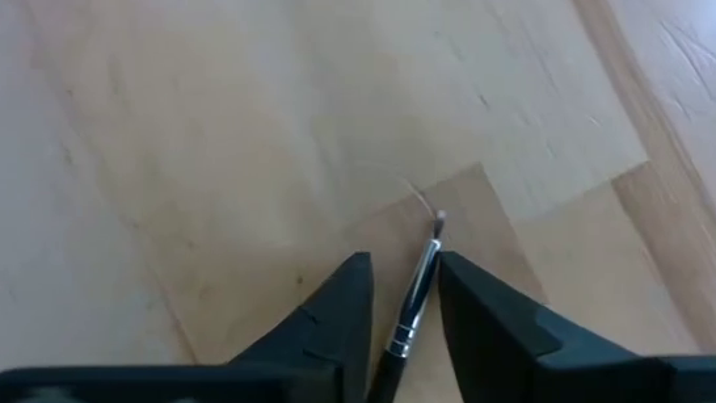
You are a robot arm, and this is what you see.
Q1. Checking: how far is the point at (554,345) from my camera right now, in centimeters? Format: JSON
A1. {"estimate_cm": 6.1}

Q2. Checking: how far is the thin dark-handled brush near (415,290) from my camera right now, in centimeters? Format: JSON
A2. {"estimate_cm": 10.5}

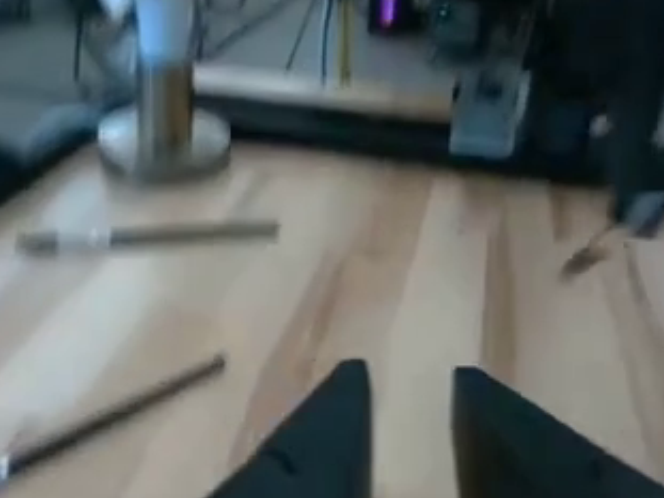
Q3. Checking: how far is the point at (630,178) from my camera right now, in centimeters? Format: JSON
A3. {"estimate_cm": 17.3}

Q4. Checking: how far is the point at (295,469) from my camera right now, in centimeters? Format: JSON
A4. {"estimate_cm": 7.0}

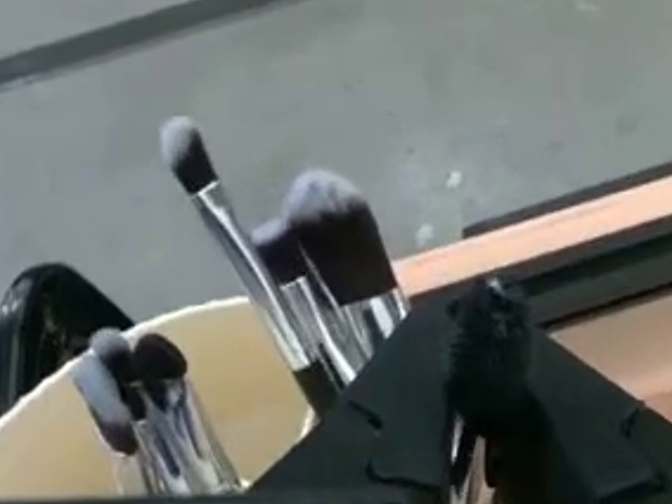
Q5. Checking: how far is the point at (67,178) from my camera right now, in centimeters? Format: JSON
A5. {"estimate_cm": 142.2}

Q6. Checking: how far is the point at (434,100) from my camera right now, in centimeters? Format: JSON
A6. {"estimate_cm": 133.2}

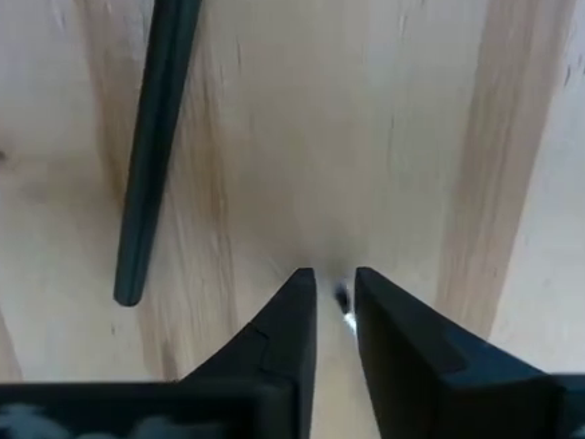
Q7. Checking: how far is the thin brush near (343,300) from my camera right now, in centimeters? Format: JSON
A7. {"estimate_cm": 11.5}

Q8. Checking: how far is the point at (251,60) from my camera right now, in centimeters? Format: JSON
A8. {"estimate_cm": 8.8}

